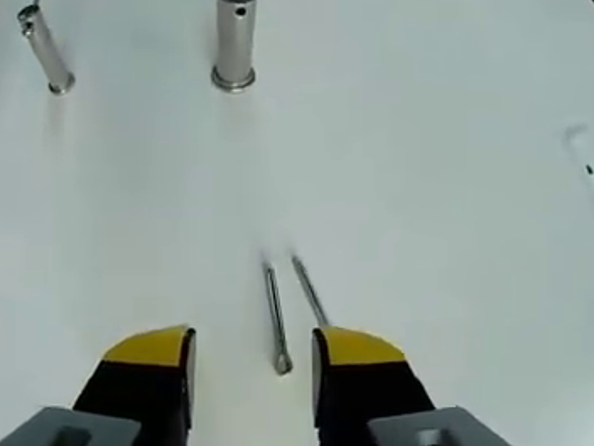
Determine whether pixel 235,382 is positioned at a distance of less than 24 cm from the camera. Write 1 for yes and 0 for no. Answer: 1
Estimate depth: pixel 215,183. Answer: 18 cm
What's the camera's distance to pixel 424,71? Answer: 24 cm
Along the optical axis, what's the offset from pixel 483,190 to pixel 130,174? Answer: -4 cm
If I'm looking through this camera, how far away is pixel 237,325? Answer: 16 cm
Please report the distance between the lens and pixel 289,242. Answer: 17 cm
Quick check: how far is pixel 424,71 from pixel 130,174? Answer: 21 cm
